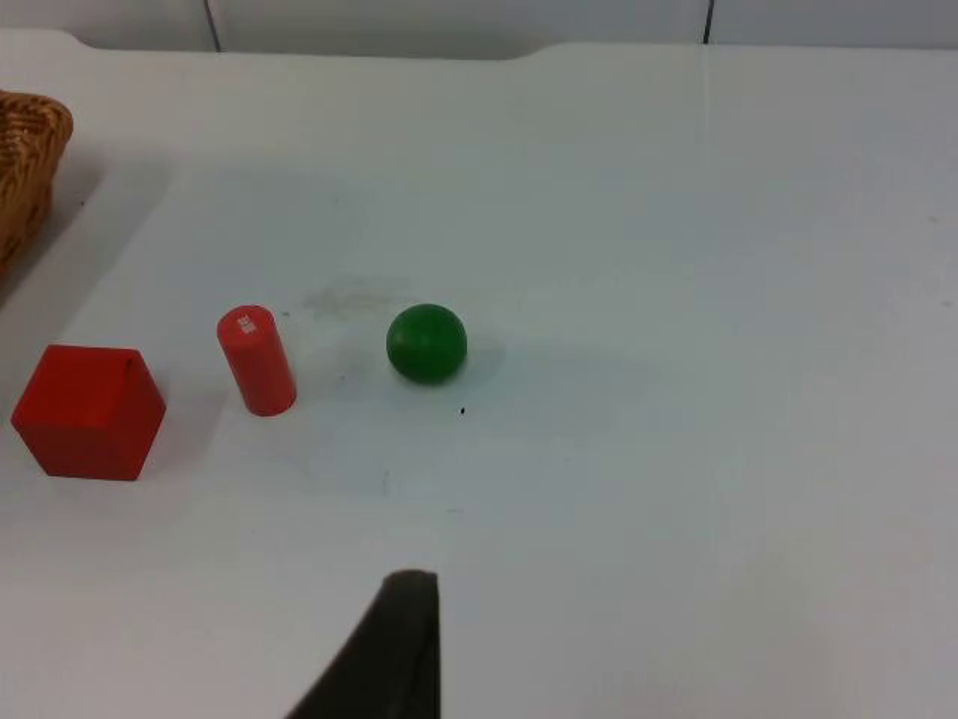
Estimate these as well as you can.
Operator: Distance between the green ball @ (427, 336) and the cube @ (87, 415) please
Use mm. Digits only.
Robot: 173
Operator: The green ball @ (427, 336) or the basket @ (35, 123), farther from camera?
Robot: basket
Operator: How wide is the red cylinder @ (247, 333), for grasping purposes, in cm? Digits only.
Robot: 2.8
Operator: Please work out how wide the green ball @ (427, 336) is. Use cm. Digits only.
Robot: 4.3
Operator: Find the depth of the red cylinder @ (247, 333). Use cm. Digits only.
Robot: 45.9
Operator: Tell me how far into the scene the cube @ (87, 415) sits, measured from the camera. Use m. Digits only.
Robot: 0.447
